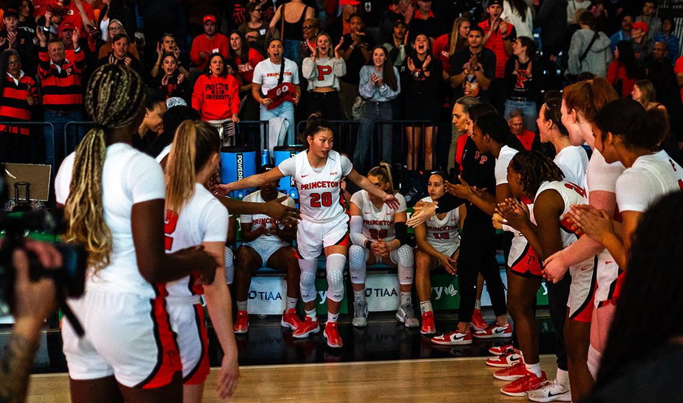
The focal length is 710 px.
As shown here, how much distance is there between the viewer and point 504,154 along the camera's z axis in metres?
4.73

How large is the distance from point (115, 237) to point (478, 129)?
326 cm

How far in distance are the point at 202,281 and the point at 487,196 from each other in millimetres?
2762

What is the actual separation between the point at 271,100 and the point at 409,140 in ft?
5.49

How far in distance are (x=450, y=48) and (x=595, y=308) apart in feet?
20.3

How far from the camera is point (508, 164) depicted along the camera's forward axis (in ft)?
14.6

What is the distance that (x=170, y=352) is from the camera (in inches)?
88.0

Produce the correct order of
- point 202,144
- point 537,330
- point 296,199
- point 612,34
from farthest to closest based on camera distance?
1. point 612,34
2. point 296,199
3. point 537,330
4. point 202,144

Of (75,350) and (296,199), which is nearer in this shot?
(75,350)

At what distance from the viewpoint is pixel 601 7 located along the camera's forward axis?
10312 millimetres

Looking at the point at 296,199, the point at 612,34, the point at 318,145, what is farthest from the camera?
the point at 612,34

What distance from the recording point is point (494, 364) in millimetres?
5043

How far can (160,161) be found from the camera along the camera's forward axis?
3436 millimetres

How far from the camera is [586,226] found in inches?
113

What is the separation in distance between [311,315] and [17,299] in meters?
4.74

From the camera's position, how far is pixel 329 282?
5.79 meters

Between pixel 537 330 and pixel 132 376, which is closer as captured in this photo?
pixel 132 376

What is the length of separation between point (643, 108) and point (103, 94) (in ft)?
6.87

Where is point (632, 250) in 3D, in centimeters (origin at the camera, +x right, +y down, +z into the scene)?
(56, 10, 138)

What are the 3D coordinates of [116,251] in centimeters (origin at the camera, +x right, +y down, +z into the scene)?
(-68, 15, 216)

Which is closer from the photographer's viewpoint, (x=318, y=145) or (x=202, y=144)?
(x=202, y=144)

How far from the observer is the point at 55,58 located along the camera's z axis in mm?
7801

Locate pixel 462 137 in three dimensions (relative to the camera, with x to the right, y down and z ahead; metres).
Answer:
(1.11, -0.58, 6.48)
